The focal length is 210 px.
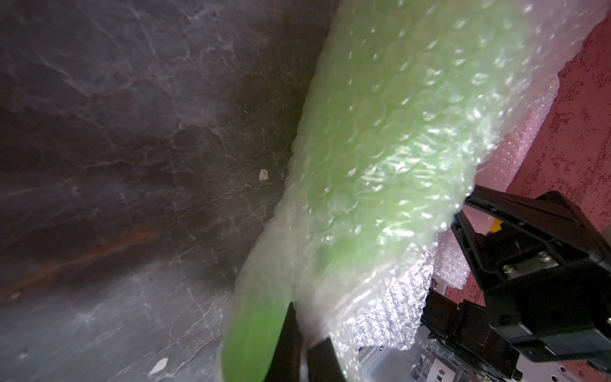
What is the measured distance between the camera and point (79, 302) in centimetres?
8.8

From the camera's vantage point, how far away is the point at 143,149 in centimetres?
8.9

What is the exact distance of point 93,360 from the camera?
97 millimetres

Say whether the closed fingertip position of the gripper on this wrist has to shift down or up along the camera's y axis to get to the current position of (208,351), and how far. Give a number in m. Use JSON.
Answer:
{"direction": "down", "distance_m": 0.047}

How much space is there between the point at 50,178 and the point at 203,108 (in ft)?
0.190

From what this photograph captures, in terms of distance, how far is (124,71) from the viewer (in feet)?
0.259

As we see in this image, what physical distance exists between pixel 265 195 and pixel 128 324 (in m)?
0.089

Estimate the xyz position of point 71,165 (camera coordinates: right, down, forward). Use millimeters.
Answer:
(-83, -8, 77)

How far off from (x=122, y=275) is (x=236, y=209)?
5.7cm

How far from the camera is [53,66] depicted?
6.8 centimetres

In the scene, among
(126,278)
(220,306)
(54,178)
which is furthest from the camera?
(220,306)

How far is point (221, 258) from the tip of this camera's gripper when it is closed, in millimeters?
59

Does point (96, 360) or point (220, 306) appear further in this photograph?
point (220, 306)

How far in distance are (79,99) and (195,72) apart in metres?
0.041

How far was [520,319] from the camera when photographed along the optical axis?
0.133 metres

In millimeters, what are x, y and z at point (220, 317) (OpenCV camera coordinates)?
(-53, 77, 137)

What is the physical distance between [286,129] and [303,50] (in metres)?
0.043

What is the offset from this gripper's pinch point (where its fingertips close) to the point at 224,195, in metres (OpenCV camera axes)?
(-0.043, -0.047, 0.022)

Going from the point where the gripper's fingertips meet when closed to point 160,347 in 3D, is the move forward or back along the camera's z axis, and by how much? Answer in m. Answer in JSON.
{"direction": "forward", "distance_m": 0.021}

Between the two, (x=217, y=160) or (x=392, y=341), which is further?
(x=392, y=341)

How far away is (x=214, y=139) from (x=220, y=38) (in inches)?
1.65

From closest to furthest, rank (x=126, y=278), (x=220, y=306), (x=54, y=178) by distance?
1. (x=54, y=178)
2. (x=126, y=278)
3. (x=220, y=306)

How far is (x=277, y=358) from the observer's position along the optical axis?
6.4cm

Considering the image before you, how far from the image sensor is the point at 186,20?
8.6 cm

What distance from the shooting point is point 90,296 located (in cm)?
9.0

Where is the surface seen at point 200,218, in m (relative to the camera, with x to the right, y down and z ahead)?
(-0.054, 0.014, 0.113)
